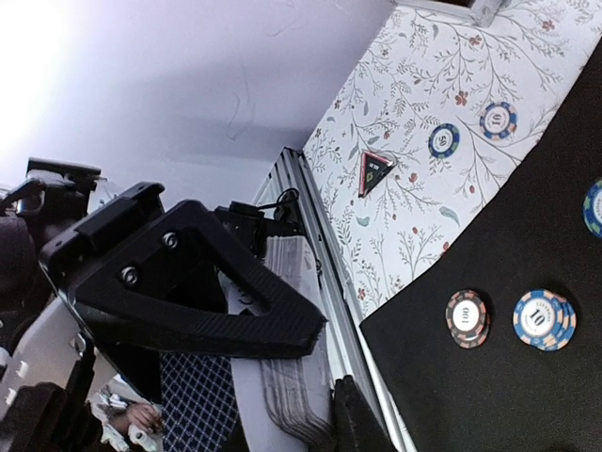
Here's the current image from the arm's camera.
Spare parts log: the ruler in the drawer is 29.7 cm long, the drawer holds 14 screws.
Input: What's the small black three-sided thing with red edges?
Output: It's a triangular marker with some printing on it.
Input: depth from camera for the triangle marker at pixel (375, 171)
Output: around 39.0 centimetres
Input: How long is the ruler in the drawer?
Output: The ruler in the drawer is 29.7 cm long.
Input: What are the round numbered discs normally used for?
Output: betting in poker or casino games
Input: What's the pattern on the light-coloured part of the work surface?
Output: flowers and leafy sprigs
